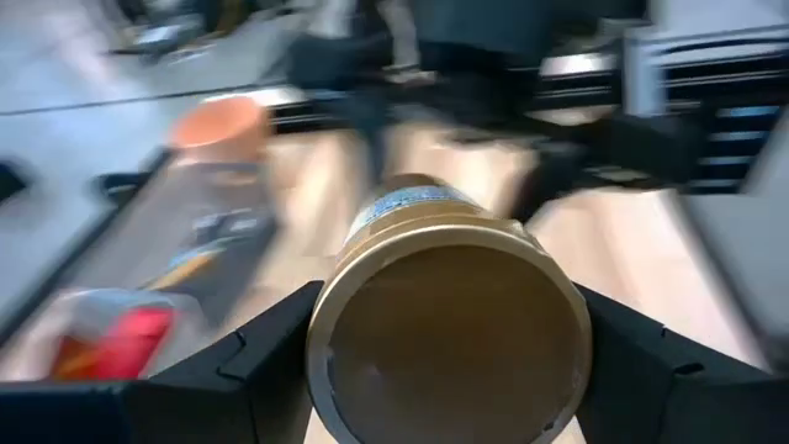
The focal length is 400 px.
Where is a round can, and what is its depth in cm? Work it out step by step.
Pixel: (450, 334)
Opposite edges: (314, 309), (586, 309)
Size in the image = 586 - 314 = 272 px
True size: about 5.3 cm
Depth = focal length * true size / size in the image = 400 * 5.3 / 272 = 7.8 cm
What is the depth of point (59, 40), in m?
4.294
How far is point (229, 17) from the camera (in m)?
4.178
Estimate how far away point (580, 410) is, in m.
0.084
